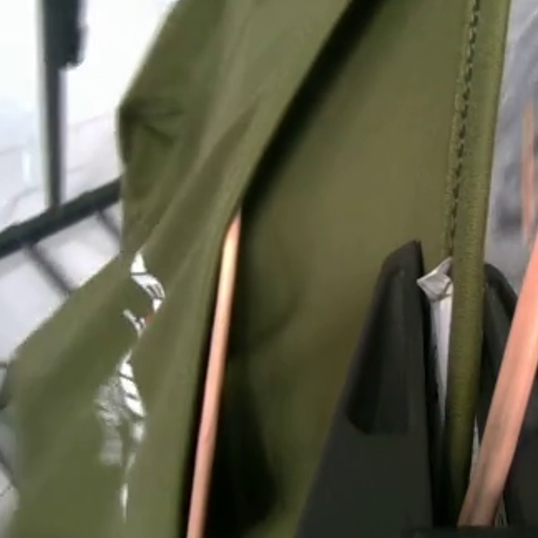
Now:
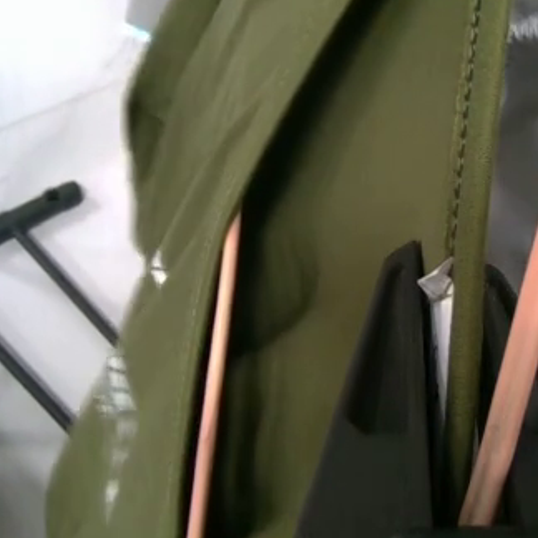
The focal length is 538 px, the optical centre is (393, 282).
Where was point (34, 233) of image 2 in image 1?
[109, 212]
